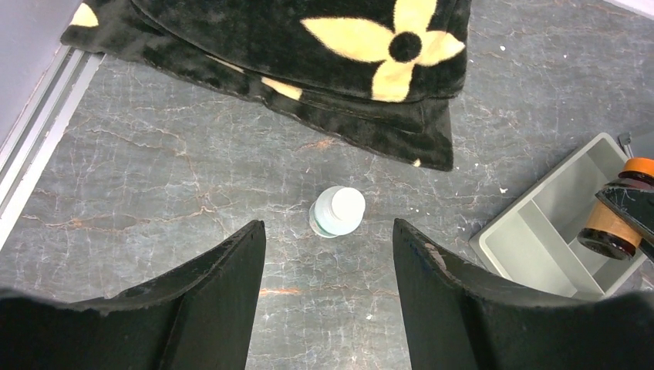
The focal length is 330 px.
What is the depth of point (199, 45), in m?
0.326
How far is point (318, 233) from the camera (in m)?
0.361
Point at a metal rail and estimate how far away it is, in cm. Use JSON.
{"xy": [31, 131], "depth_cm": 35.6}
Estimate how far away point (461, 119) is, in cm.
42.5
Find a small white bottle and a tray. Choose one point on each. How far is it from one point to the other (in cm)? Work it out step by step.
Small white bottle: at (337, 210), depth ≈ 27.6 cm
Tray: at (540, 240), depth ≈ 40.3 cm
Gap across the image ≈ 25.3 cm
Depth gap = 40.3 - 27.6 = 12.7 cm
Total distance = √(gap across the image² + depth gap²) = √(25.3² + 12.7²) = 28.3 cm
